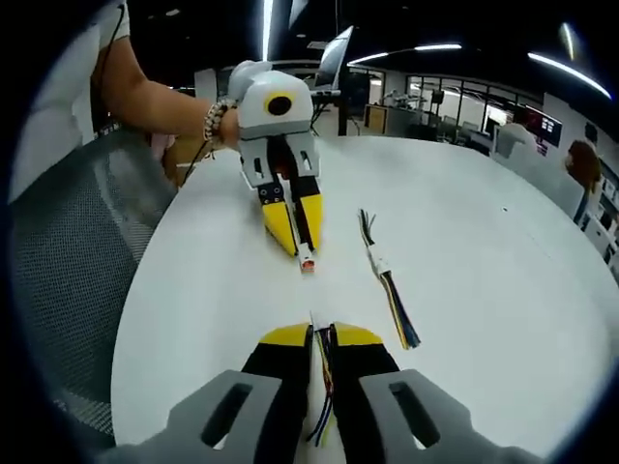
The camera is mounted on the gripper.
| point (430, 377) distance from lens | 95 mm |
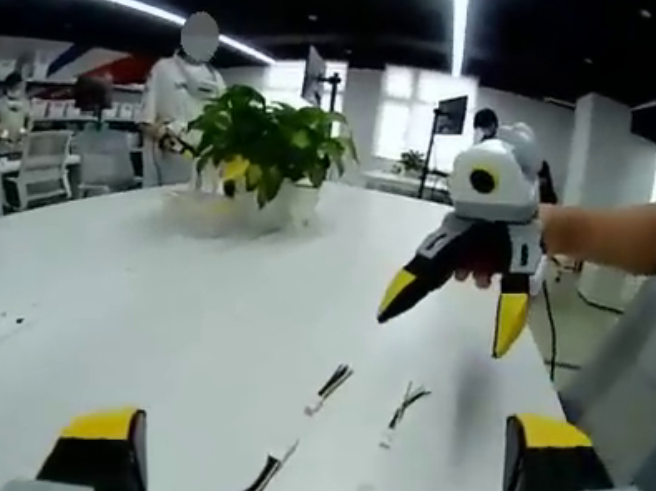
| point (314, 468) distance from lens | 208 mm |
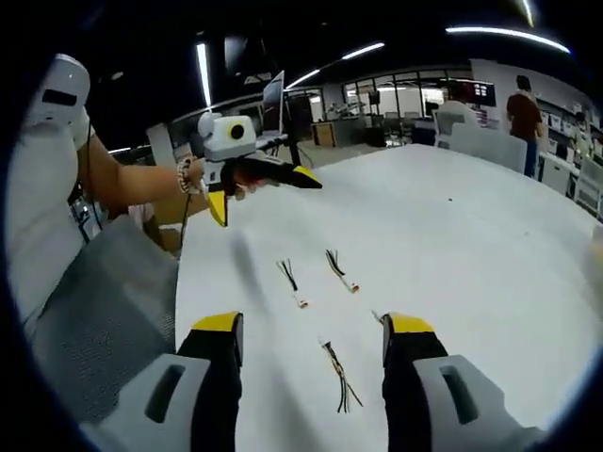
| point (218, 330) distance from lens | 84 mm |
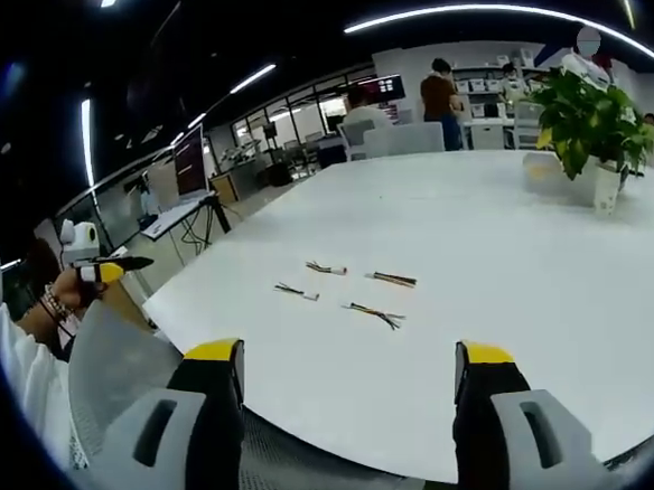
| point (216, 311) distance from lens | 399 mm |
